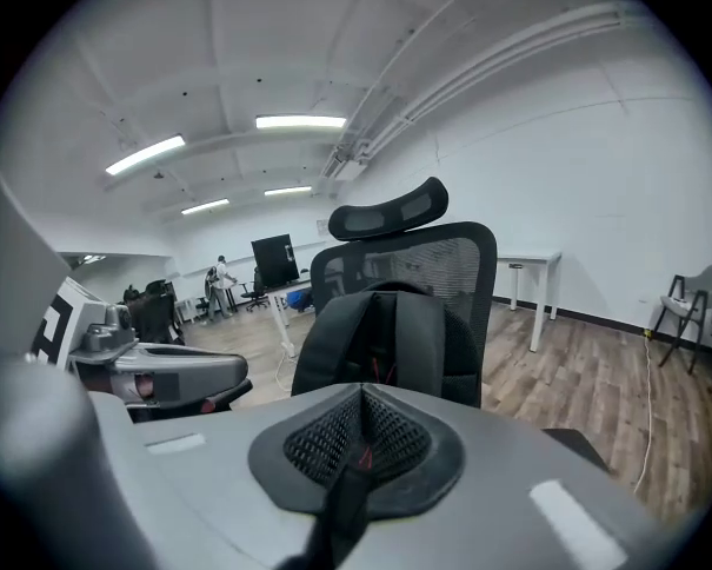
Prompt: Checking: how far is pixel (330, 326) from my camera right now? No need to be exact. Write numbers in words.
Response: Two hundred seventy-five millimetres.

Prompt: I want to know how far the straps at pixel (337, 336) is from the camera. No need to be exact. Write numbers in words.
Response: Two hundred sixty-six millimetres.

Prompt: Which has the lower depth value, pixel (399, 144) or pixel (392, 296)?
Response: Pixel (392, 296).

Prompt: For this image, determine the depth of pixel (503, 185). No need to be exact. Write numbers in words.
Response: One thousand five hundred eighty-one millimetres.

